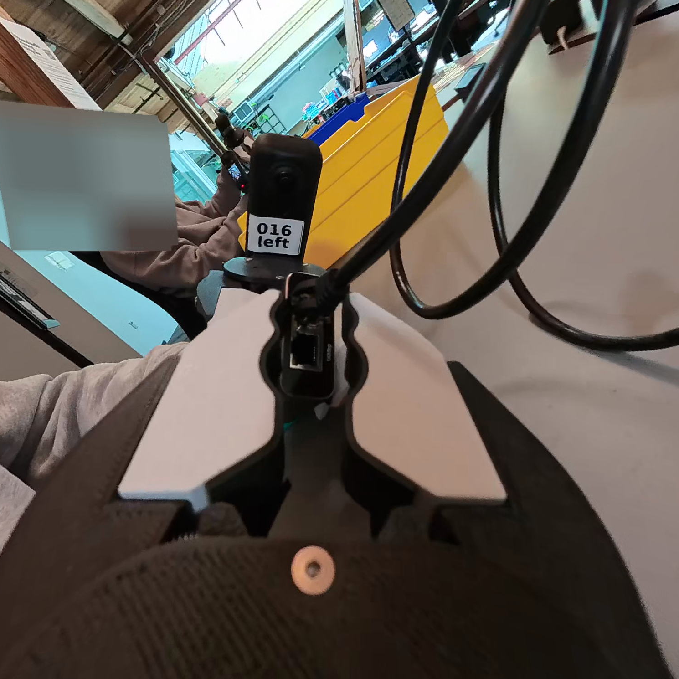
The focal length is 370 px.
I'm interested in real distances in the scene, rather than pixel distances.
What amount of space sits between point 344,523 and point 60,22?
625.1 centimetres

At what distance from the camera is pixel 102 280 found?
4.188m

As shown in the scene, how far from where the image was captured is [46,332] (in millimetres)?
780

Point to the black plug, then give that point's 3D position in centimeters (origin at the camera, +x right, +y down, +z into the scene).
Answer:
(314, 291), at (-1.0, -1.8, 13.4)

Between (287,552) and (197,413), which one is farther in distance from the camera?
(197,413)

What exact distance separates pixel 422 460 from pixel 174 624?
0.153 ft

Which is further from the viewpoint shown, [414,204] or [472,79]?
[472,79]

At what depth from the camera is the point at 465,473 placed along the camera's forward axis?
0.235 feet

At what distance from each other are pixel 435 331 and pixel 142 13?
260.88 inches

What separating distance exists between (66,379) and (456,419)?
459mm

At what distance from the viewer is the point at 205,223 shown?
3.672ft

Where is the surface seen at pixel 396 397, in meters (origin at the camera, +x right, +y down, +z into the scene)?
(0.013, 0.013, 0.087)

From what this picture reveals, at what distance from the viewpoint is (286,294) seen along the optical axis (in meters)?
0.145

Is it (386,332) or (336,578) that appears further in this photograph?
(386,332)

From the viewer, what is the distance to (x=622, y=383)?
153 millimetres

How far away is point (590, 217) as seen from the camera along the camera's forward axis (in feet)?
0.754

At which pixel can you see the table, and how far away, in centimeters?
[588,447], 14.5 centimeters

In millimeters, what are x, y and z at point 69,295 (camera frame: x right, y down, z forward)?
(-2821, -464, 3616)

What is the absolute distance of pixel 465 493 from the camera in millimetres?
68
